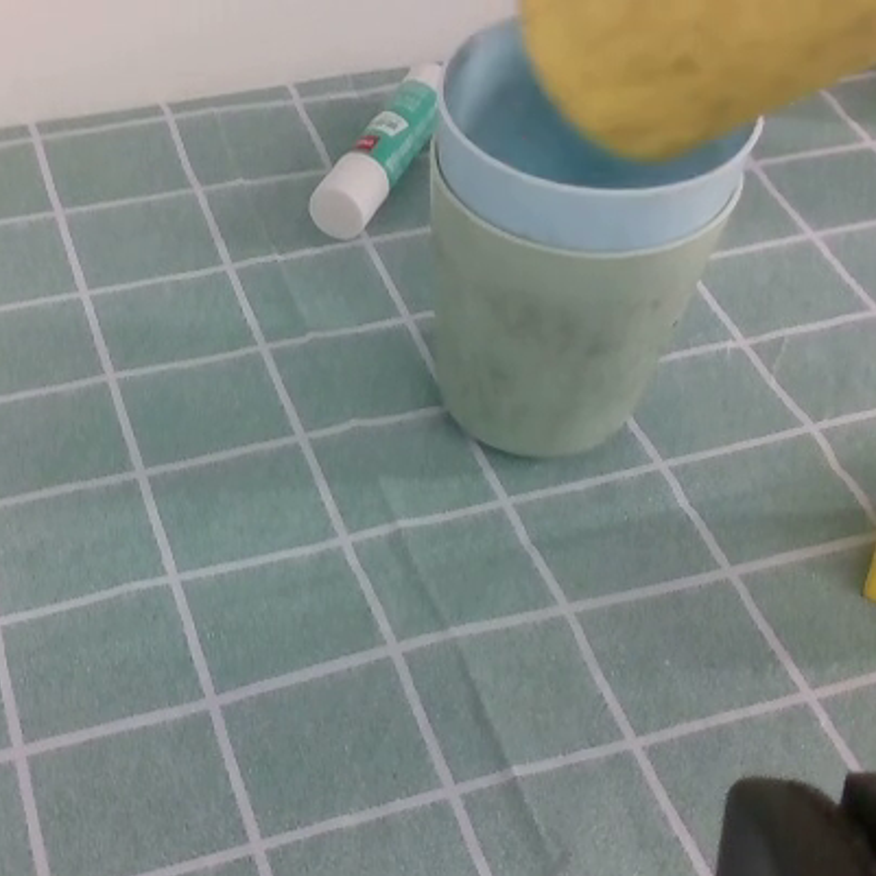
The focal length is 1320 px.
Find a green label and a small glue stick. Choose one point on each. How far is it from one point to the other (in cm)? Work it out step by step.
Green label: pixel (392, 140), depth ≈ 46.3 cm
Small glue stick: pixel (352, 191), depth ≈ 44.5 cm
Gap across the image ≈ 2.6 cm
Depth gap = 46.3 - 44.5 = 1.8 cm
Straight-line distance = sqrt(gap across the image^2 + depth gap^2) = sqrt(2.6^2 + 1.8^2) = 3.2 cm
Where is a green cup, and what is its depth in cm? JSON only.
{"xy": [553, 337], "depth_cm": 33.9}
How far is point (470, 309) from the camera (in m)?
0.347
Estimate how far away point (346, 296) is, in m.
0.437
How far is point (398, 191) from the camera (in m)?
0.474
